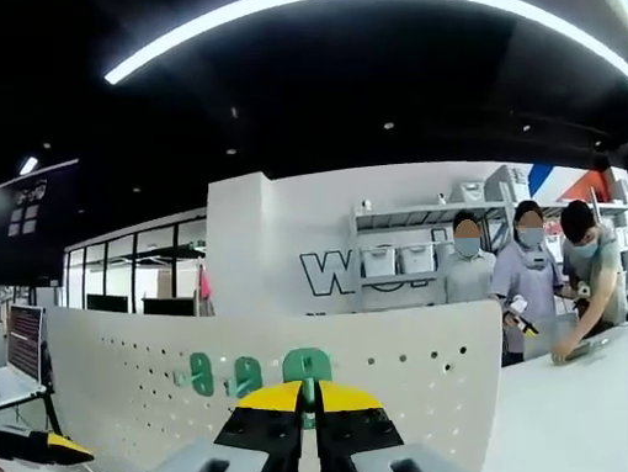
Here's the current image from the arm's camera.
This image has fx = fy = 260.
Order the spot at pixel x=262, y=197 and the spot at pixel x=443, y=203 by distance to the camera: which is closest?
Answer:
spot at pixel x=443, y=203
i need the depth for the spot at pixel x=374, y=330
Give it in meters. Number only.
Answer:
0.19
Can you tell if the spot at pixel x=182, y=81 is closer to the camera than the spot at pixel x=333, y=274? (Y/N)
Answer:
Y
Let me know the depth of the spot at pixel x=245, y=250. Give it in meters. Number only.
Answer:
2.73
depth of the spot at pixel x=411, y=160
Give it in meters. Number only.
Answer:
2.83
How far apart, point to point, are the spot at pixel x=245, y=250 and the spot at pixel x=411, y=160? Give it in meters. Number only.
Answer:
2.15
